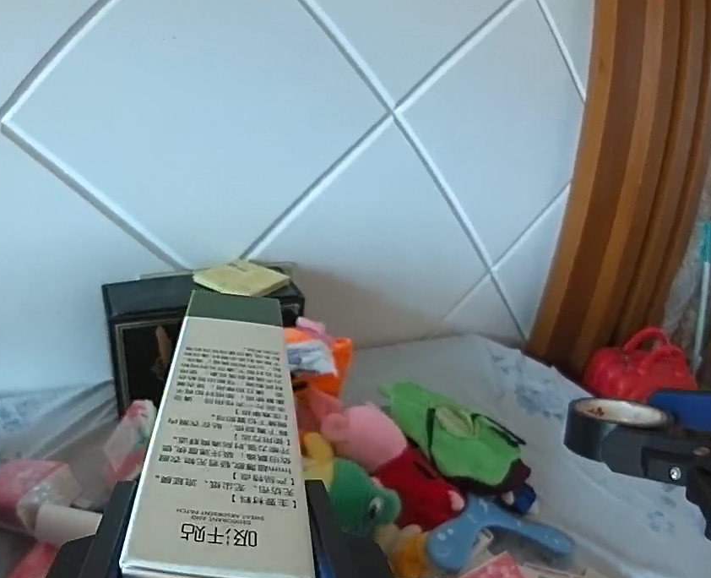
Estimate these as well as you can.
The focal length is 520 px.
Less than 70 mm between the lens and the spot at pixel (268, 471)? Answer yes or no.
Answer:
No.
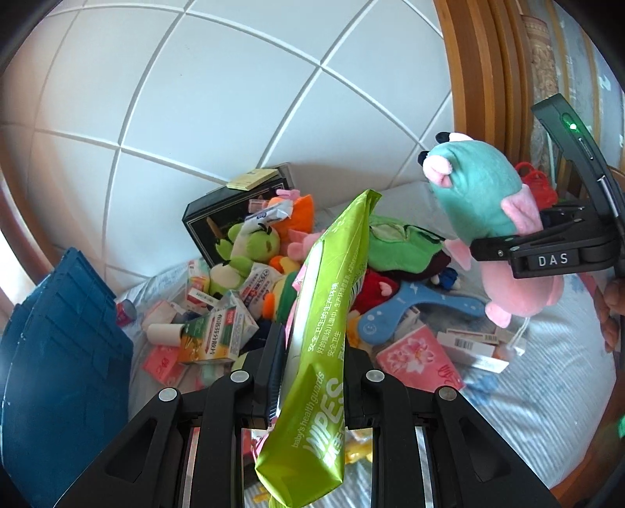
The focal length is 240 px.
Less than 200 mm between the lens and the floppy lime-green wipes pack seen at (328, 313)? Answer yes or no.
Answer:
Yes.
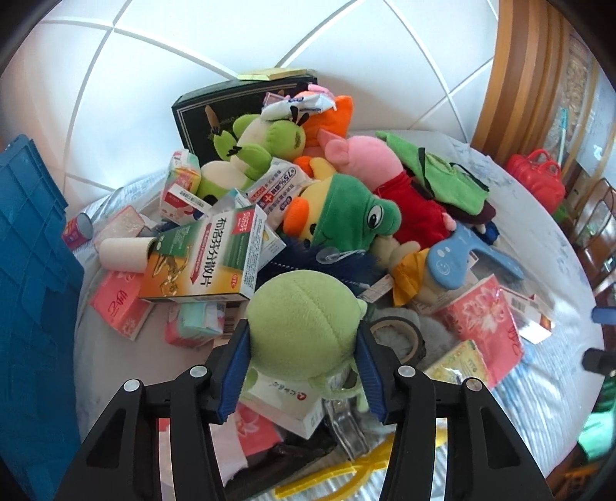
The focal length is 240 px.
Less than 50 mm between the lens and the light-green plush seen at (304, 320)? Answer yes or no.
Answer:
No.
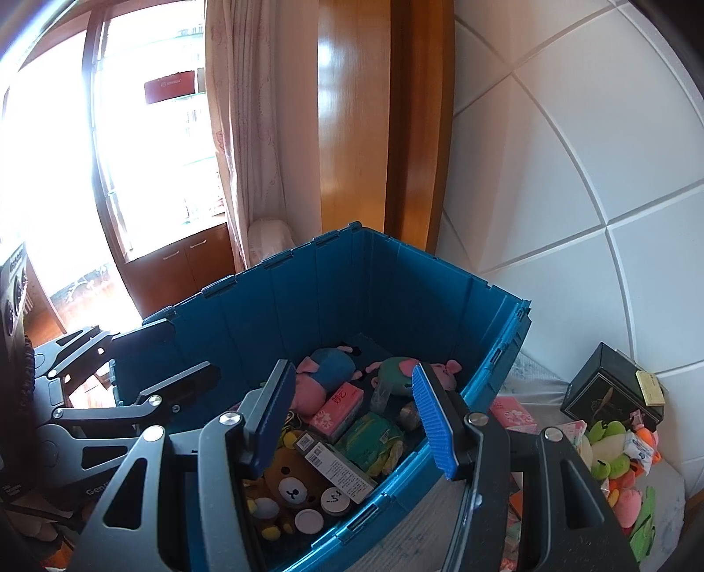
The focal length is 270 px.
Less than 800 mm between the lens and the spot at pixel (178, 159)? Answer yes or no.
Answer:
No.
